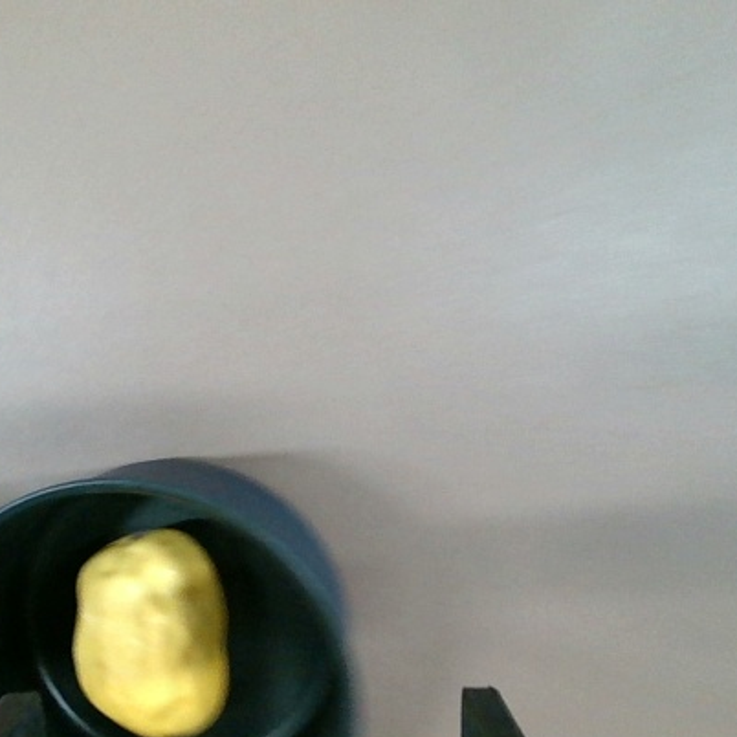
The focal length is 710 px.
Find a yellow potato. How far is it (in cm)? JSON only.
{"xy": [151, 659], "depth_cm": 28.5}
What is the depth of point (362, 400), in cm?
31.4
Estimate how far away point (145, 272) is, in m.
0.314
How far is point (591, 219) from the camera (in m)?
0.295
